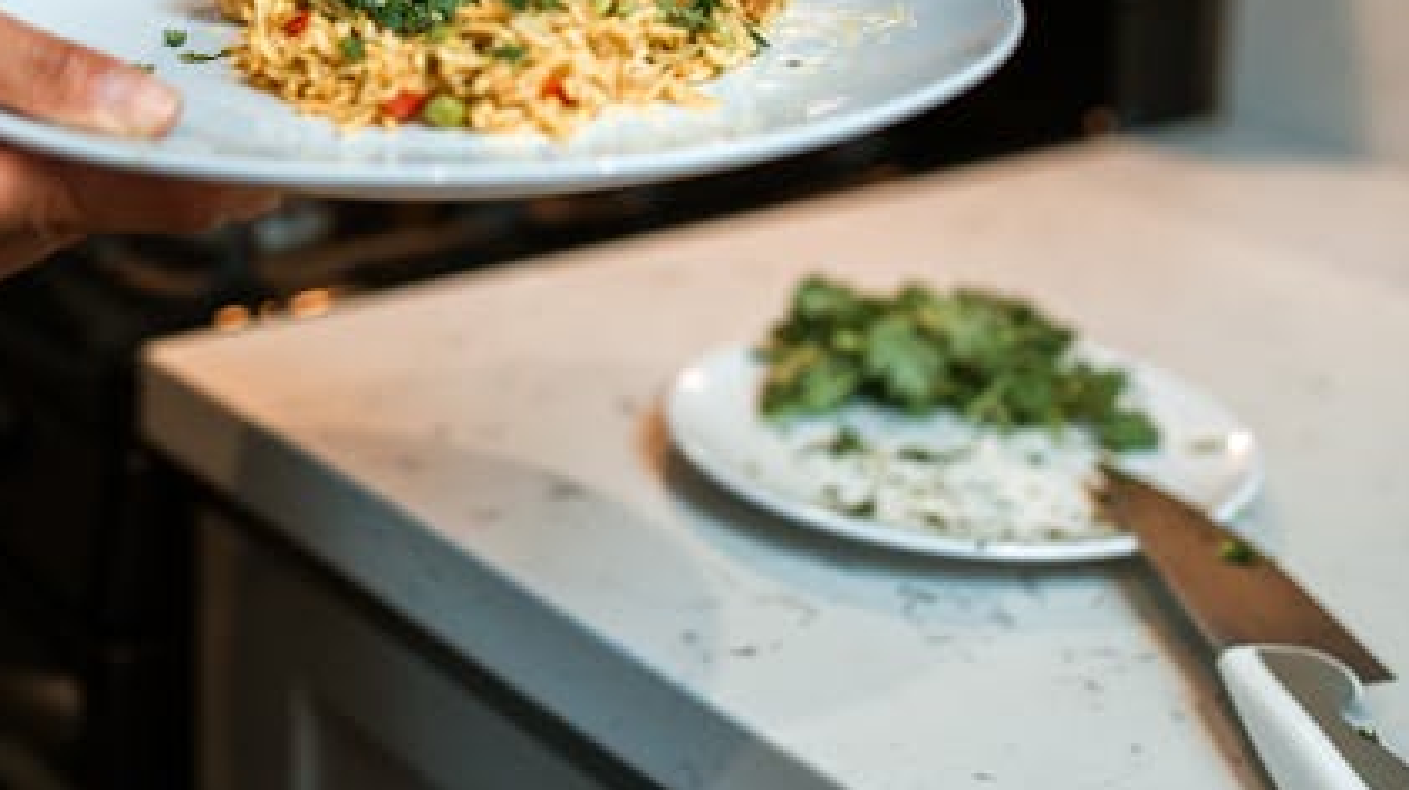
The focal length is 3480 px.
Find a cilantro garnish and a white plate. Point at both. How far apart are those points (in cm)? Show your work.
Cilantro garnish: pixel (942, 363), depth ≈ 111.0 cm
White plate: pixel (761, 108), depth ≈ 85.7 cm
Gap across the image ≈ 11.6 cm
Depth gap = 111.0 - 85.7 = 25.3 cm
Total distance = √(gap across the image² + depth gap²) = √(11.6² + 25.3²) = 27.8 cm
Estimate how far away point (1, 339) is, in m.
1.350
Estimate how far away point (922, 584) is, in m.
1.029
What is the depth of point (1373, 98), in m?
1.514
